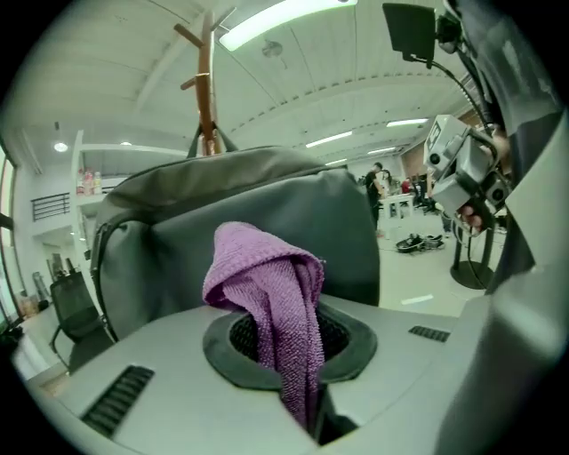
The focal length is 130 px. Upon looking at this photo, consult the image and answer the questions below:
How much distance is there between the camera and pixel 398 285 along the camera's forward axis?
1191 millimetres

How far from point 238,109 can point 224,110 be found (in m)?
0.253

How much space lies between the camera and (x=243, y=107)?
6.055ft

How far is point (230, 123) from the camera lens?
7.203ft

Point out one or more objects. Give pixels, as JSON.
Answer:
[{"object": "backpack", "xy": [268, 191]}, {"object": "cloth", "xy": [268, 276]}]

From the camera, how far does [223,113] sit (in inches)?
72.91

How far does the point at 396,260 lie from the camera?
166.0 centimetres

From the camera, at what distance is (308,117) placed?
2.564 metres

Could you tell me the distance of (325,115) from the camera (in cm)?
254.3

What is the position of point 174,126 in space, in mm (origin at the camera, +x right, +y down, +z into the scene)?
(-1789, -1619, 1501)

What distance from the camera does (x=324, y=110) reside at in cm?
234.4

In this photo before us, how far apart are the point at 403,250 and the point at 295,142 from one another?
393.6 centimetres

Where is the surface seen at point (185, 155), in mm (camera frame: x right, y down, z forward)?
(-1088, -779, 1166)

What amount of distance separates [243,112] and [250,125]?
14.00 inches
